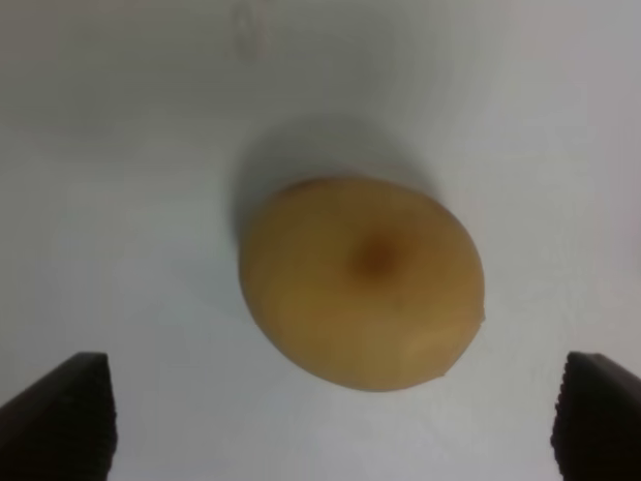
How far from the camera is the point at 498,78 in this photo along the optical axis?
204mm

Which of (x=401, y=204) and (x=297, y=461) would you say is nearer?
(x=401, y=204)

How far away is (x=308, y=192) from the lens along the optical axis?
0.550 feet

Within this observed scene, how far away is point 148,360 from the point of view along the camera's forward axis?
0.214 metres

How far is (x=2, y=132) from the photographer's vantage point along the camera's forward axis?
0.200 meters

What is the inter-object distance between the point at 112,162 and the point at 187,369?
0.240 feet

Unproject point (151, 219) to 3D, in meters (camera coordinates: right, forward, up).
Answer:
(-0.055, 0.207, 0.007)

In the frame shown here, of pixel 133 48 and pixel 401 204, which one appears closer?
pixel 401 204

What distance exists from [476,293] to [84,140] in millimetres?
130

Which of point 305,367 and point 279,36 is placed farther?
point 279,36

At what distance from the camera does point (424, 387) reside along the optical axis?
0.721ft

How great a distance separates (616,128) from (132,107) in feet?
0.514

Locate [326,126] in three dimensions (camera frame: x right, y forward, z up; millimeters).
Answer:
(2, 204, 37)

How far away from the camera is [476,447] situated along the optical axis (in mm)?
224

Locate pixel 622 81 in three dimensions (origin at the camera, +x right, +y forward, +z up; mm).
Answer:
(98, 205, 52)

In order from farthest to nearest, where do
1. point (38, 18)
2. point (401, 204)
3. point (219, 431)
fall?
point (219, 431) → point (38, 18) → point (401, 204)

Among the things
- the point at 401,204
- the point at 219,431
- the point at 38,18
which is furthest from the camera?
the point at 219,431

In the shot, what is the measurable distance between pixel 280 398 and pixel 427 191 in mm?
87

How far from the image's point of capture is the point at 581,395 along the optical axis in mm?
111

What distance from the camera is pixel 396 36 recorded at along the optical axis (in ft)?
0.658

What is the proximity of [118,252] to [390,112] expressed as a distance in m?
0.100

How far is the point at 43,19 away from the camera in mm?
196

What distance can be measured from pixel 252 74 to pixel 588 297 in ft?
0.443
